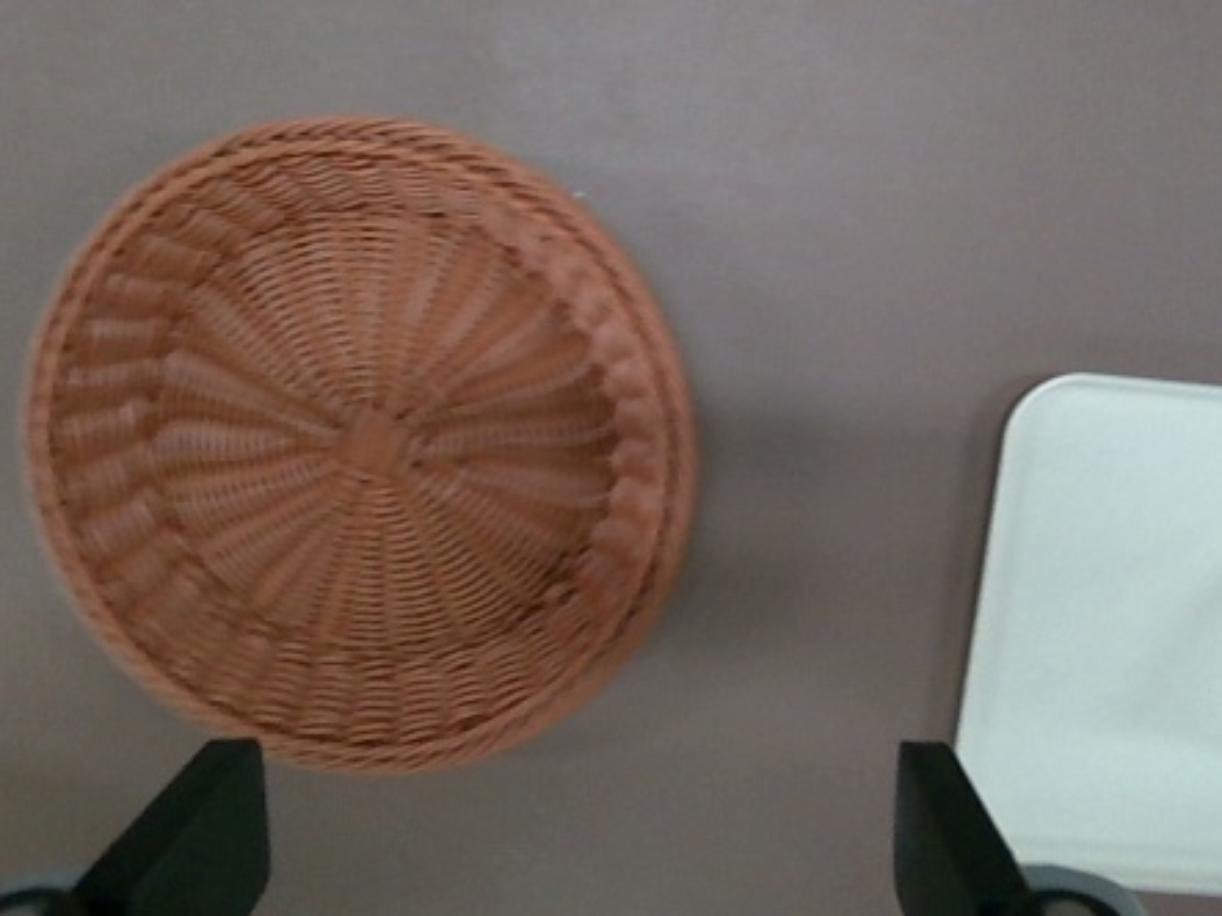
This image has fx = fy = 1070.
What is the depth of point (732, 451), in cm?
52.2
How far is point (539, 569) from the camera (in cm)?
51.6
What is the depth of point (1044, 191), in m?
0.503
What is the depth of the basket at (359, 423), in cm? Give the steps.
Physical span ≈ 28.9 cm
Edges: (28, 445), (693, 445)
Span in the image = 693 − 28 = 665 px
Depth = focal length × physical span ÷ span in the image = 1070 × 28.9 ÷ 665 = 46.5 cm
